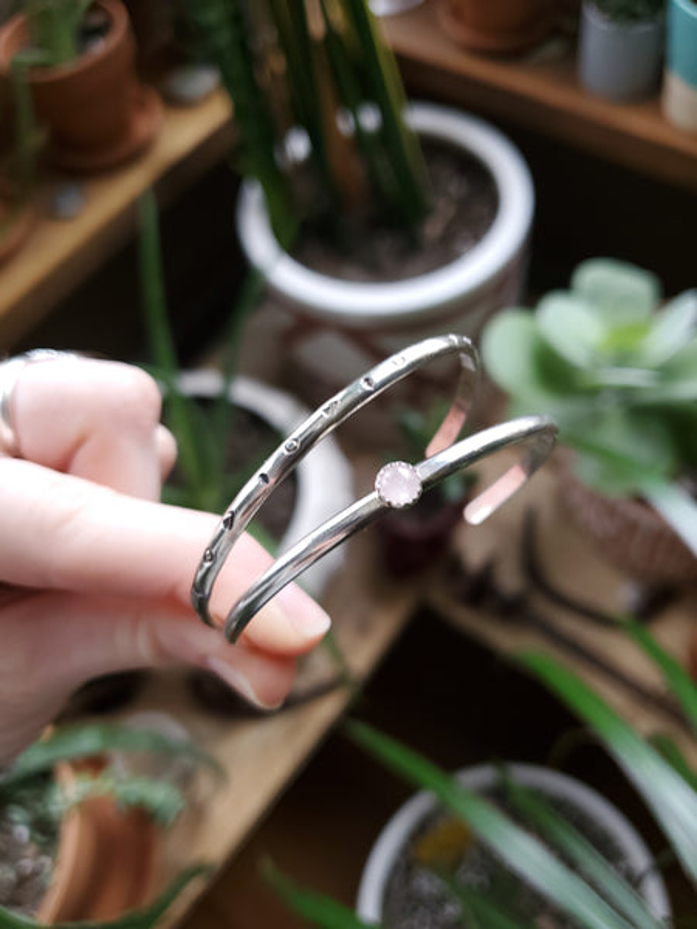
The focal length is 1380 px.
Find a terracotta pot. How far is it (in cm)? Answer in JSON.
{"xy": [99, 861], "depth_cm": 61.6}
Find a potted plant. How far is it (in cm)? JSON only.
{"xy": [226, 437], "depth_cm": 71.8}
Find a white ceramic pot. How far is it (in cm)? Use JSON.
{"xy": [527, 779], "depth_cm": 68.9}
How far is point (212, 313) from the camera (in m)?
0.847
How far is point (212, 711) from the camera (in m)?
0.712
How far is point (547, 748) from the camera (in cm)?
82.1
